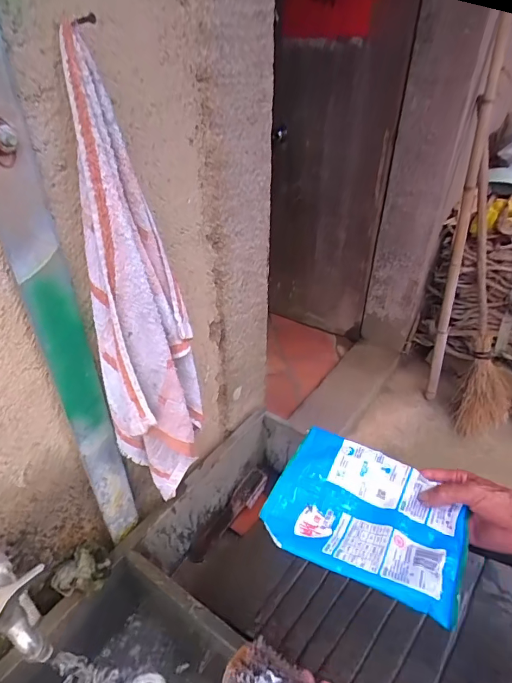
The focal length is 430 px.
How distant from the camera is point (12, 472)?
465 mm

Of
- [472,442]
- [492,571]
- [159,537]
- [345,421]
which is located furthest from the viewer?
[345,421]

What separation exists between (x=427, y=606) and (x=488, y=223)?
187.7 centimetres

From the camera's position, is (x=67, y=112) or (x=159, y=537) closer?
(x=67, y=112)

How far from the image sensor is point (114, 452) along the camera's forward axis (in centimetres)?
57.3

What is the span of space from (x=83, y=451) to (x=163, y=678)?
1.270 ft

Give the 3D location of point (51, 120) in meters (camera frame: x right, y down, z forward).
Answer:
(-0.176, -0.190, 0.370)

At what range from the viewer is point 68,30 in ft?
1.15

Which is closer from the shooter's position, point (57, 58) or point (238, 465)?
point (57, 58)

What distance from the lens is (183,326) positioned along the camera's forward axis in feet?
1.68

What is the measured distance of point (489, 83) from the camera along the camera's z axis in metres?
1.63

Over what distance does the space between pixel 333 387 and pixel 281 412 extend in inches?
13.43

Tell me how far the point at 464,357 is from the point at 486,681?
1.72 meters

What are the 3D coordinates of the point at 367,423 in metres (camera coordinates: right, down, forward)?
(0.480, 0.350, 1.822)

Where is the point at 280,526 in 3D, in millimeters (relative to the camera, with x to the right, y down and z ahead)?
(28, 212, 486)

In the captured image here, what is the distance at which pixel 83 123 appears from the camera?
371 mm

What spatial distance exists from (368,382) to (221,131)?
166.2cm

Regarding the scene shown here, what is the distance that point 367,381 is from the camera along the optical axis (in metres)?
2.02

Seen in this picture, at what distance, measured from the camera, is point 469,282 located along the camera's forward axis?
1868 mm

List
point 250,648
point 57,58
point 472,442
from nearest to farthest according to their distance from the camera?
point 57,58 < point 250,648 < point 472,442

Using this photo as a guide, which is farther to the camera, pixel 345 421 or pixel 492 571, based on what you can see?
pixel 345 421

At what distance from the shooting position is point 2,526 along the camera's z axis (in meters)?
0.48

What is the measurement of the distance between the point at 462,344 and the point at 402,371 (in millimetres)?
301
